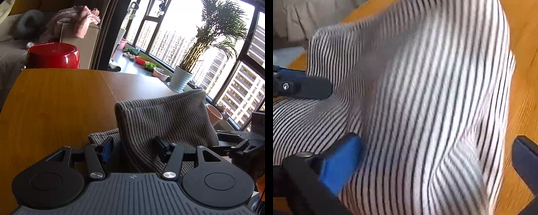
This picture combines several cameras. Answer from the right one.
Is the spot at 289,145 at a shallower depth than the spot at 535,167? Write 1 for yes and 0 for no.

0

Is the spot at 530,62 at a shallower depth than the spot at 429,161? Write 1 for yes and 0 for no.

0

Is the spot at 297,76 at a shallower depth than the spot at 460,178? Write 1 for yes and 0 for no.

0

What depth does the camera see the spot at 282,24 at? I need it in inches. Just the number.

63.3

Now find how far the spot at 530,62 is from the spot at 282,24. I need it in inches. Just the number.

64.7

